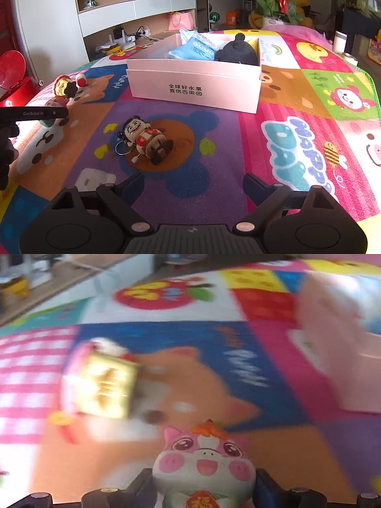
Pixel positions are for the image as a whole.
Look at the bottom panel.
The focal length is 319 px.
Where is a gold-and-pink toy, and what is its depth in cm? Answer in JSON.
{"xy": [106, 382], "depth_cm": 19.8}
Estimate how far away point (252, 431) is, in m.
0.218
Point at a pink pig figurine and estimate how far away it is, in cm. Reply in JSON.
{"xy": [204, 484], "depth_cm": 12.4}
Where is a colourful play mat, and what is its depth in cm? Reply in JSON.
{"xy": [350, 458], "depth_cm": 19.7}
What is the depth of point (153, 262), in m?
2.346
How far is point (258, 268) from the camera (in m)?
0.530
